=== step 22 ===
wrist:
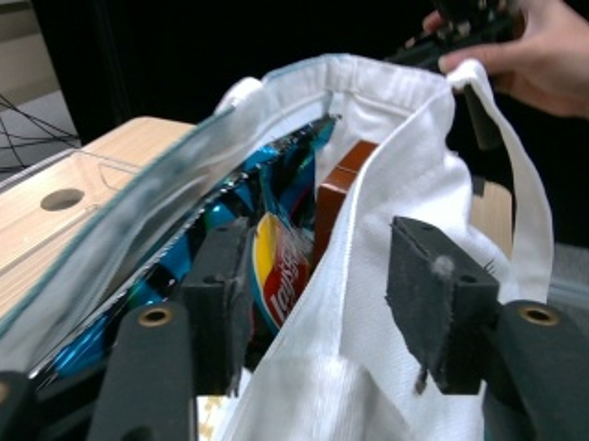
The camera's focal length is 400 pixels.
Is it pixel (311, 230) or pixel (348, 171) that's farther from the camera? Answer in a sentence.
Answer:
It would be pixel (311, 230).
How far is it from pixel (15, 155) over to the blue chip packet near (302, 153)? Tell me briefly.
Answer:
About 207.5cm, straight-line.
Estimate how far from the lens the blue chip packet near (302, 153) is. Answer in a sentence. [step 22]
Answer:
It's 20.9cm away.
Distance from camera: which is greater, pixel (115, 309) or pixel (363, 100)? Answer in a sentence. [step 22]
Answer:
That would be pixel (363, 100).
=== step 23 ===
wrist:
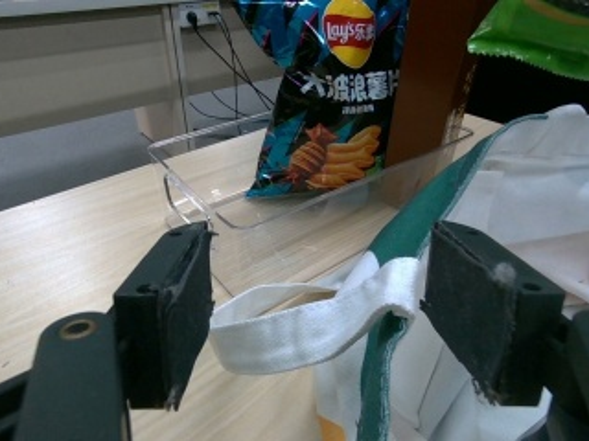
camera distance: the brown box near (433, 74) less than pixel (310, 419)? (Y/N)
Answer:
N
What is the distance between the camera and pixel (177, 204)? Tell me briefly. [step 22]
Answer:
About 16.3cm from the camera.
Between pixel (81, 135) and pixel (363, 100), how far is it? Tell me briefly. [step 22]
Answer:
Close to 142.7cm.
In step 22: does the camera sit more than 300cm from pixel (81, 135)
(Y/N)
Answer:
N
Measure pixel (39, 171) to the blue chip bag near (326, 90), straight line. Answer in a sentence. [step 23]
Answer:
I get 128.8cm.
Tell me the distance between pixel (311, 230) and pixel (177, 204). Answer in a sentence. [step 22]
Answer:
I'd say 8.4cm.
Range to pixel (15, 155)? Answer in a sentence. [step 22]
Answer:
I'd say 181.2cm.
